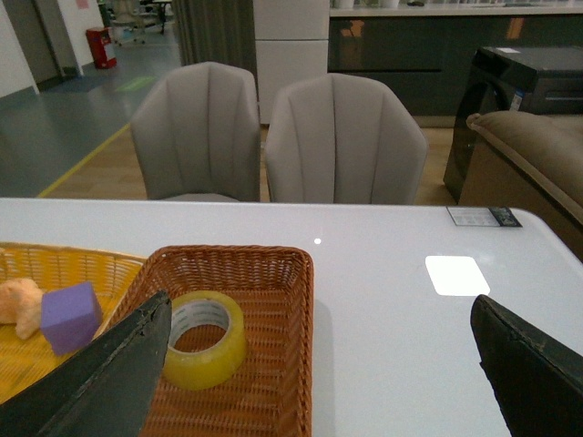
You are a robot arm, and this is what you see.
sideways alignment to the tape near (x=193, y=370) (cm)	left: 11.7
the basket near (x=266, y=400) alignment move from the gripper axis (cm)	left: 3.8; down: 31.3
TCP to the basket near (x=266, y=400) along tool axis (cm)	18.0
